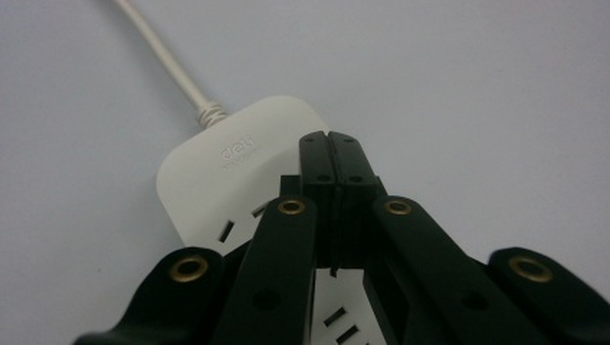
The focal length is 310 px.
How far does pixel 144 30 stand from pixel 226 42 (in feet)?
0.139

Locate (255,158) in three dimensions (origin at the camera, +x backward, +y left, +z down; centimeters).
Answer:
(-11.7, 1.9, -0.5)

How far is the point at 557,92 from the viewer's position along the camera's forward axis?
0.560 ft

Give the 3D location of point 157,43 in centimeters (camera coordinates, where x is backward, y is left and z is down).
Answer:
(-15.4, 7.3, -6.4)

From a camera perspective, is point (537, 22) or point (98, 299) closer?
point (98, 299)

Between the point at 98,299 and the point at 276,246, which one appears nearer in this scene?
the point at 276,246

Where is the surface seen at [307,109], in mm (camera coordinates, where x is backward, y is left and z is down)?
(-127, -1, -25)

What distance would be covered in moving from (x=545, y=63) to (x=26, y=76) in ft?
0.953

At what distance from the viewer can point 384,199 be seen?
0.081 metres

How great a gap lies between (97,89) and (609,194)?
0.264m

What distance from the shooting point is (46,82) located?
0.167m

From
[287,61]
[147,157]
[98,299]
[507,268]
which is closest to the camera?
[507,268]

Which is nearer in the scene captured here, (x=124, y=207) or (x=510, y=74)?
(x=124, y=207)

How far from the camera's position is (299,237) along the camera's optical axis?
66 mm

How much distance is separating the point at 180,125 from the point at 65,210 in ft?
0.210

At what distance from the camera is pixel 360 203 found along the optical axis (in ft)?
0.274

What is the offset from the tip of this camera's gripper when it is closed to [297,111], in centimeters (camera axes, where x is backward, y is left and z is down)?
(-1.8, 0.8, -2.0)

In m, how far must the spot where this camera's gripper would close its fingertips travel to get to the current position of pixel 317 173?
0.021

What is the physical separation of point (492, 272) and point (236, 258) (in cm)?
5.4

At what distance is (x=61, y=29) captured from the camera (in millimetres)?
181

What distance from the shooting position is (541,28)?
189mm

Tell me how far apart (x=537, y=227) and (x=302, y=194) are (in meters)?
0.124

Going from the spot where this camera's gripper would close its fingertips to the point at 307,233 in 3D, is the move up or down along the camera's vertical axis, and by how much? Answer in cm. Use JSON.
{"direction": "down", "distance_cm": 1.8}

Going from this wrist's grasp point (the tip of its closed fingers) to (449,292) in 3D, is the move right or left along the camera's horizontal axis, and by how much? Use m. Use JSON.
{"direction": "right", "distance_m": 0.020}

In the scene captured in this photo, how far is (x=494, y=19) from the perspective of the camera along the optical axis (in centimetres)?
19.0

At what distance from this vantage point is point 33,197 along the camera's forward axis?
143 millimetres

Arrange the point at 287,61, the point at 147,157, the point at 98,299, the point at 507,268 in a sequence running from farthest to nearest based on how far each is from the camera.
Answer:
the point at 287,61 → the point at 147,157 → the point at 98,299 → the point at 507,268
